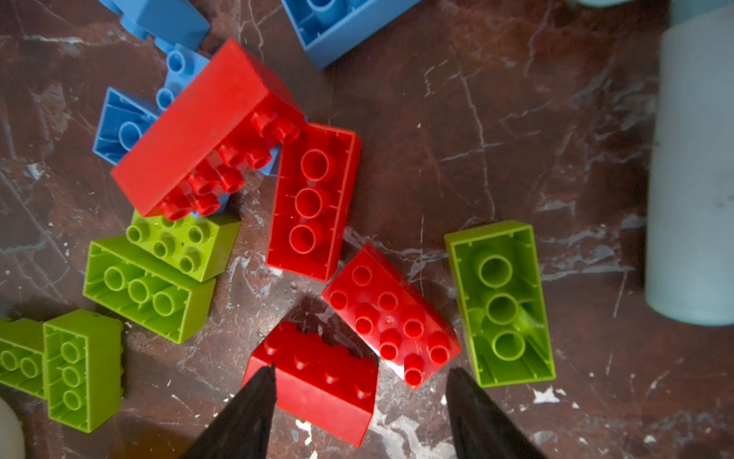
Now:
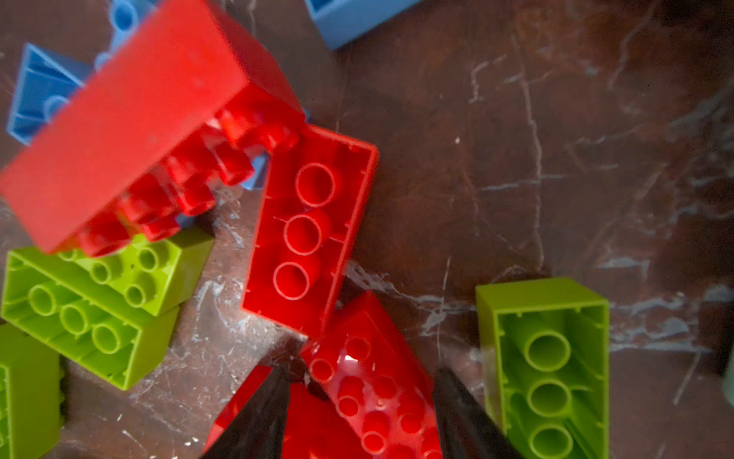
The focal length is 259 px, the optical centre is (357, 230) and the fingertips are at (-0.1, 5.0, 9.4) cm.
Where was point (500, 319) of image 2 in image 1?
[457, 249]
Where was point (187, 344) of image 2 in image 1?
[222, 312]
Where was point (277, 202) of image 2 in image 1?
[288, 181]
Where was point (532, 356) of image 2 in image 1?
[485, 277]
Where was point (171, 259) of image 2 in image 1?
[211, 234]
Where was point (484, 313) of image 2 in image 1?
[450, 254]
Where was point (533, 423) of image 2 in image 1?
[493, 331]
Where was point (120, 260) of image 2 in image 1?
[174, 240]
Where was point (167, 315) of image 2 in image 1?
[208, 283]
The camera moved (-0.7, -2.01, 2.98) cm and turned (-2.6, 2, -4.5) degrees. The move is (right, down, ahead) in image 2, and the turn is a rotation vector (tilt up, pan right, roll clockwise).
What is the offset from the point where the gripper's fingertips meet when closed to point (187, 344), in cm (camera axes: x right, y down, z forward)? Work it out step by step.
Match in image 1: (222, 312)
Lens distortion: small
Corrected for the turn = (222, 312) rotated by (2.6, -2, 4.5) degrees = (206, 290)
Shift in y = 290 - 344 = -54 px
Pixels from centre = 290 - 230 = 60 px
Depth = (focal length * move down - pixels from centre * move ahead) / shift = (259 * (-2.01) - 60 * 2.98) / (-54) = (-520.59 - 178.8) / (-54) = -699.39 / (-54) = 13.0 cm
Right of the camera: about -8.5 cm
Down from the camera: about 5.3 cm
From the fingertips = (right, down, depth) - fingertips = (-8.5, 5.3, 13.0) - (-0.1, 5.0, 9.4) = (-8.4, 0.3, 3.6) cm
Between the fingers? no
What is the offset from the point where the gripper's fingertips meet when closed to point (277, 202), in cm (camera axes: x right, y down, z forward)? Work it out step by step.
Match in image 1: (288, 181)
Lens distortion: small
Corrected for the turn = (288, 181) rotated by (2.6, -2, 4.5) degrees = (282, 162)
Shift in y = 162 - 202 = -40 px
Pixels from centre = 162 - 230 = -68 px
Depth = (focal length * move down - pixels from centre * move ahead) / shift = (259 * (-2.01) - (-68) * 2.98) / (-40) = (-520.59 - (-202.64)) / (-40) = -317.95 / (-40) = 7.9 cm
Right of the camera = (x - centre x) * depth / focal length = (277 - 357) * 7.9 / 259 = -2.4 cm
Down from the camera = (y - centre y) * depth / focal length = (202 - 230) * 7.9 / 259 = -0.9 cm
From the fingertips = (right, down, depth) - fingertips = (-2.4, -0.9, 7.9) - (-0.1, 5.0, 9.4) = (-2.3, -5.9, -1.5) cm
Between the fingers? no
